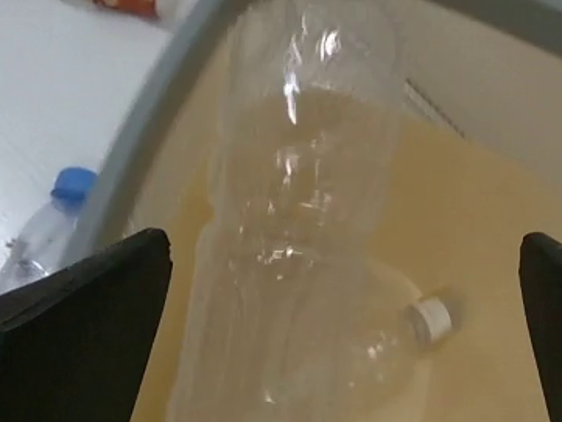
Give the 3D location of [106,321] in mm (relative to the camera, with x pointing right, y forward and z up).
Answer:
(-32, 122, -21)

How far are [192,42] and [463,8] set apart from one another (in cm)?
12.1

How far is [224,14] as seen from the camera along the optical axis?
215mm

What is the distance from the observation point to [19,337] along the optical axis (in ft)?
0.306

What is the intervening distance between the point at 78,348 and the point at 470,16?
8.40 inches

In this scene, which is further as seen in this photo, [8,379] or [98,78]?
[98,78]

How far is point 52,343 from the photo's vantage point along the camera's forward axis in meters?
0.102

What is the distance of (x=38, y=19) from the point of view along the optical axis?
52.9cm

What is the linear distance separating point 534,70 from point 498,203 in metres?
0.088

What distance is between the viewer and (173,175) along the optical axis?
0.734ft

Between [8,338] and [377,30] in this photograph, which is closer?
[8,338]

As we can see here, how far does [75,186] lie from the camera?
1.488 ft

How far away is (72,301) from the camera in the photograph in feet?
0.356

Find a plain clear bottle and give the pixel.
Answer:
[298,189]

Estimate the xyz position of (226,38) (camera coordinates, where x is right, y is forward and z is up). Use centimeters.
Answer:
(-1.9, 22.0, 6.2)

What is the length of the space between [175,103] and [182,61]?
0.014 metres

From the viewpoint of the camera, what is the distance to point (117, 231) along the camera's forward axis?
0.186 meters

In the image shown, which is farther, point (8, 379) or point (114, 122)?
point (114, 122)
